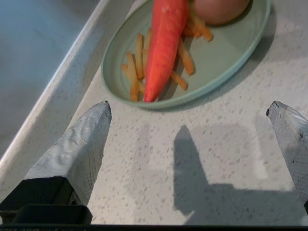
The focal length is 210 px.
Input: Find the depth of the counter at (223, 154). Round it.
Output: 16 cm.
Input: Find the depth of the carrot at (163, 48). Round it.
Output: 21 cm.
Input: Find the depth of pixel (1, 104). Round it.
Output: 25 cm.
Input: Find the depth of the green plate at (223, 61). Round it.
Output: 20 cm.
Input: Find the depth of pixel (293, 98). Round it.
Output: 15 cm.
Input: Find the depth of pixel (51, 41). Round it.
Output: 30 cm.
